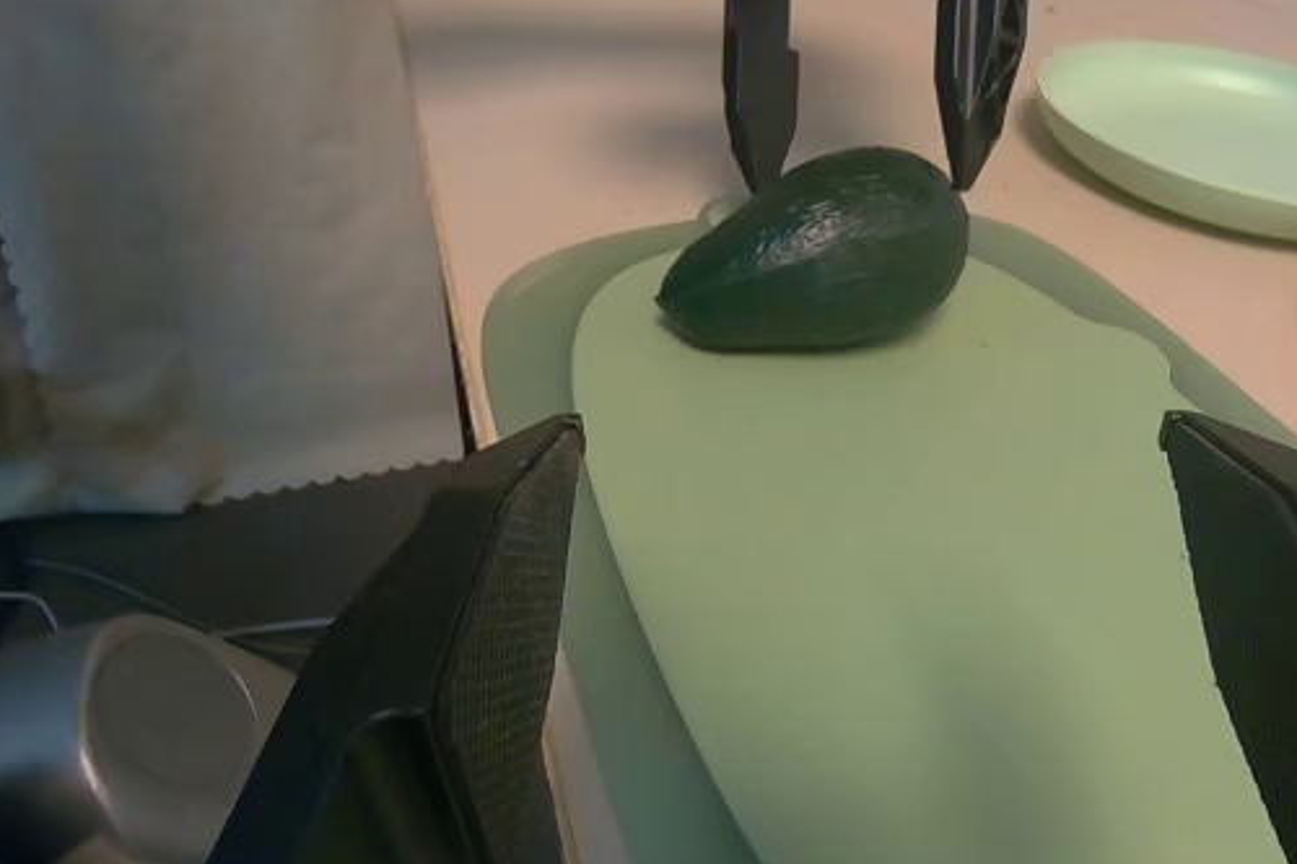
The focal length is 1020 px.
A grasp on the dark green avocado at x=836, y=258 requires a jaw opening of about 5.4 cm.
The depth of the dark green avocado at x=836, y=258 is 29.5 cm.
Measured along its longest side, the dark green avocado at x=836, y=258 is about 8.6 cm.
